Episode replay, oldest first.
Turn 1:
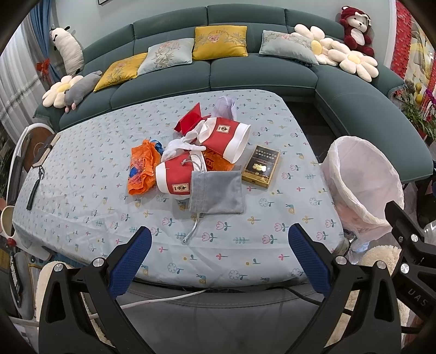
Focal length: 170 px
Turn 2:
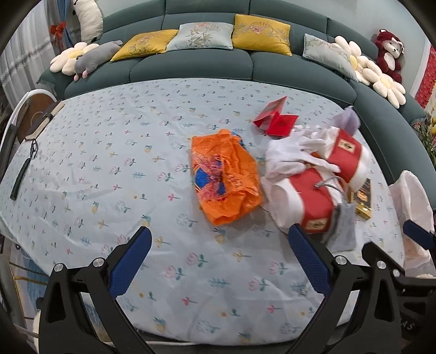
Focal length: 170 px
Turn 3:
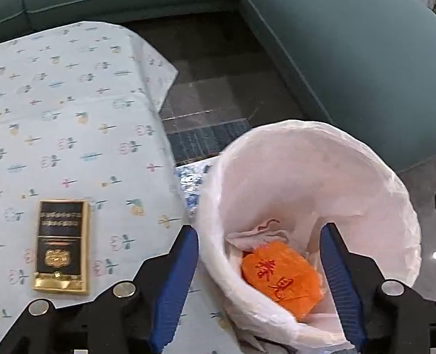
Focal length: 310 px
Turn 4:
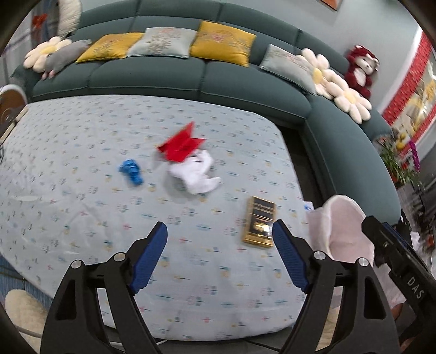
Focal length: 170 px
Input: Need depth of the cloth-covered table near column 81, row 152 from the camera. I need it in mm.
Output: I'd say 292 mm.
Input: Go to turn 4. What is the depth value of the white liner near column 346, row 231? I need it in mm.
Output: Depth: 398 mm.
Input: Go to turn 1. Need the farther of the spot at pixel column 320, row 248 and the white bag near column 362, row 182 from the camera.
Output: Looks like the white bag near column 362, row 182.
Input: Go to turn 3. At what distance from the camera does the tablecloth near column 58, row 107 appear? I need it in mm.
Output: The tablecloth near column 58, row 107 sits about 347 mm away.
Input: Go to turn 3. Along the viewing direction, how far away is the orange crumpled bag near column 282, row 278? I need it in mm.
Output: Around 404 mm.
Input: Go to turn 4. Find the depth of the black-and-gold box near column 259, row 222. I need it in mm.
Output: Close to 289 mm.
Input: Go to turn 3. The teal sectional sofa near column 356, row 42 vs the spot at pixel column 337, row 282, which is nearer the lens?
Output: The spot at pixel column 337, row 282 is in front.
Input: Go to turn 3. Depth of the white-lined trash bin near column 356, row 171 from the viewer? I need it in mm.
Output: Its depth is about 367 mm.
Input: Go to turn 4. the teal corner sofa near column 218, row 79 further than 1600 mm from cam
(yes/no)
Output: No
